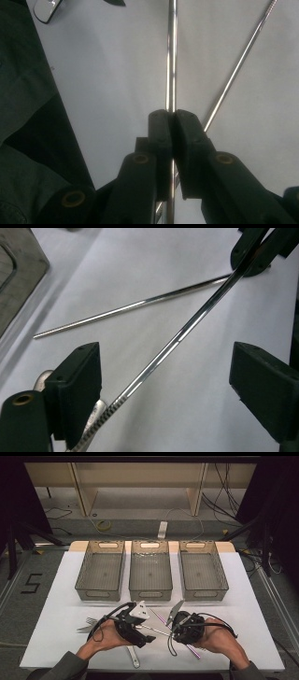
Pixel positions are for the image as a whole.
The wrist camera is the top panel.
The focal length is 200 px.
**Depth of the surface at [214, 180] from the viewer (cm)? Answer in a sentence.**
In camera coordinates, the surface at [214, 180] has a depth of 6.2 cm.

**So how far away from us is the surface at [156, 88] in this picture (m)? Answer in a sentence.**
In this image, the depth of the surface at [156, 88] is roughly 0.169 m.

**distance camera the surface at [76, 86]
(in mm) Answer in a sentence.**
The distance between the lens and the surface at [76, 86] is 169 mm.

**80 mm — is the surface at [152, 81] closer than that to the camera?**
No

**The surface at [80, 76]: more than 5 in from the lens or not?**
Yes

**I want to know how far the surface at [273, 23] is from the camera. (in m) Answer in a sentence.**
Looking through the camera, the surface at [273, 23] is about 0.167 m away.

